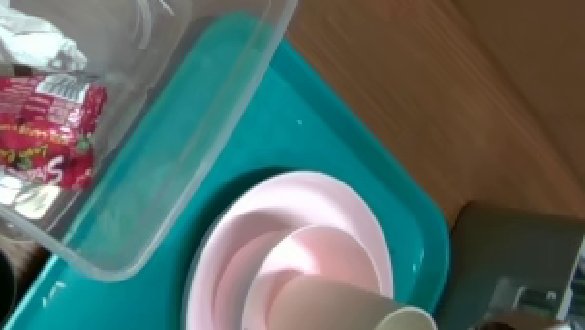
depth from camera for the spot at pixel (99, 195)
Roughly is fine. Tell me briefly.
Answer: Depth: 345mm.
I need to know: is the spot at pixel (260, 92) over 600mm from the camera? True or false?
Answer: false
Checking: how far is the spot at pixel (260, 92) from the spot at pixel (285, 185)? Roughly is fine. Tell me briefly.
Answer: About 66mm.
